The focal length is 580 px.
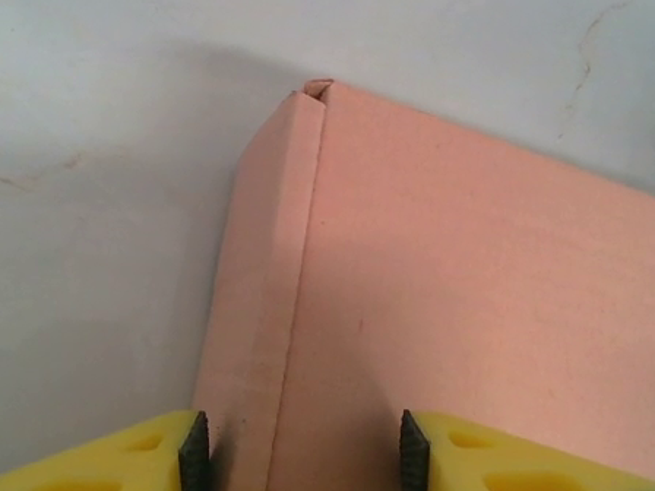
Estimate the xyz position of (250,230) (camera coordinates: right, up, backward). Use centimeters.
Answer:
(-1.4, 0.3, -10.6)

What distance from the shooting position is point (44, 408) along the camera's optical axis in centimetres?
11.0

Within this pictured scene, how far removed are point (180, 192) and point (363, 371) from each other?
0.062 m

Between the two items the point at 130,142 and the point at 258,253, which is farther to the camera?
the point at 130,142

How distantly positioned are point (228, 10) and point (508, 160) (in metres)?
0.079

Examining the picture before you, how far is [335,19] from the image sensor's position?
0.515 feet

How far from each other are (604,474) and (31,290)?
0.339 feet

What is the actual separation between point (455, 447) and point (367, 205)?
0.139ft

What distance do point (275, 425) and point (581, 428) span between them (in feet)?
0.218

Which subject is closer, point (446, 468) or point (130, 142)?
point (446, 468)

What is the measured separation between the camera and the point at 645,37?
8.42 inches

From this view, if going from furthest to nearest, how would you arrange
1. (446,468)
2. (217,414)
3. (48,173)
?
(48,173) > (217,414) > (446,468)

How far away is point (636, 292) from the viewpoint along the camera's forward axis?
5.13 inches

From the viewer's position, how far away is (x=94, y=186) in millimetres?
122

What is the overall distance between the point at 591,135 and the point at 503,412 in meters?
0.119

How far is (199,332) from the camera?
12.5 centimetres

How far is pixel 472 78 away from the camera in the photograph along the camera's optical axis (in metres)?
0.174

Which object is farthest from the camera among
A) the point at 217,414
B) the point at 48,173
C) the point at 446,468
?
the point at 48,173

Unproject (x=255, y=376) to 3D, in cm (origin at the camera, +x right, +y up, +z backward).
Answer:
(-1.1, -2.0, -8.6)

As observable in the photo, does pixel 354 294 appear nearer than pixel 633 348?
Yes

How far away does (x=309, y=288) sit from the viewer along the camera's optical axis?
93 mm

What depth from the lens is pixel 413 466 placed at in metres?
0.086

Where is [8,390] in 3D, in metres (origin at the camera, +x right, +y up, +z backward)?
(-0.062, -0.028, -0.108)
